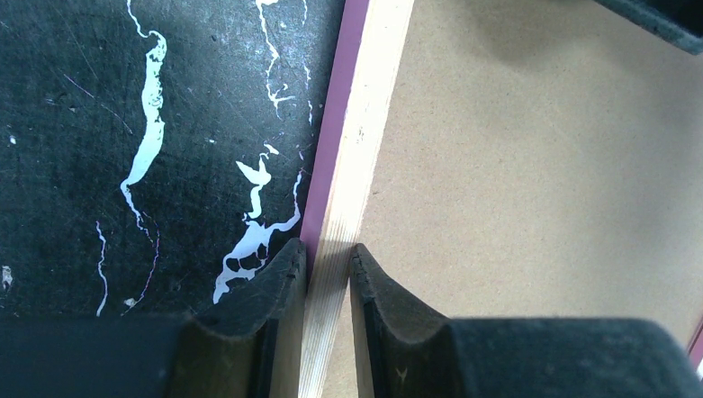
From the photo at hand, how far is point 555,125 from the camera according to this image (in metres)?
0.179

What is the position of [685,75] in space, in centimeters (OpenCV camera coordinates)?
(16.8, -6.2, 20.2)

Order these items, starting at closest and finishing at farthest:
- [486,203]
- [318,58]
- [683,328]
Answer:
[318,58], [486,203], [683,328]

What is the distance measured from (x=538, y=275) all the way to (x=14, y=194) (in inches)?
8.91

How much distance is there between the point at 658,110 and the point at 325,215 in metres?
0.183

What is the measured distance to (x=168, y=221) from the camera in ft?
0.435

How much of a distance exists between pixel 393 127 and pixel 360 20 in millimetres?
39

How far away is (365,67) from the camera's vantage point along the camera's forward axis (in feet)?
0.429

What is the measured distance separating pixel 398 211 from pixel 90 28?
0.396 feet

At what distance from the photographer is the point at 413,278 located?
17.6 cm

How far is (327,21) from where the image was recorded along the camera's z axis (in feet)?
0.440

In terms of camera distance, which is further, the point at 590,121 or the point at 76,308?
the point at 590,121

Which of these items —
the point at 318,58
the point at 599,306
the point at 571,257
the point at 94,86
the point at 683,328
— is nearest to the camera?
the point at 94,86

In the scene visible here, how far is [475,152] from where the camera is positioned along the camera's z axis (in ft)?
0.544

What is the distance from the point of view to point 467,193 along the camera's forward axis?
17.1cm

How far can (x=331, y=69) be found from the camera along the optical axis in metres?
0.140

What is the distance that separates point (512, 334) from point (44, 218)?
13.8 centimetres

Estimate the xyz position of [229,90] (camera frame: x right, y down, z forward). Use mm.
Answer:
(-41, -36, 128)

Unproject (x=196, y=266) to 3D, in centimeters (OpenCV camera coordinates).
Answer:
(-5.7, 2.5, 14.1)

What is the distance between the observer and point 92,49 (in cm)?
10.9

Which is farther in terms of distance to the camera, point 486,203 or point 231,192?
point 486,203

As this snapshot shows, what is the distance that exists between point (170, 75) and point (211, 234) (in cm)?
5.6

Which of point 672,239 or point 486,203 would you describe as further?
point 672,239
